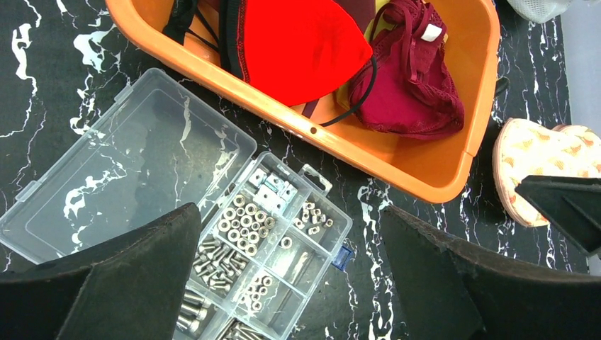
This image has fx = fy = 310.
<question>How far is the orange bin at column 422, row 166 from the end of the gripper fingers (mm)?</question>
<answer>274</answer>
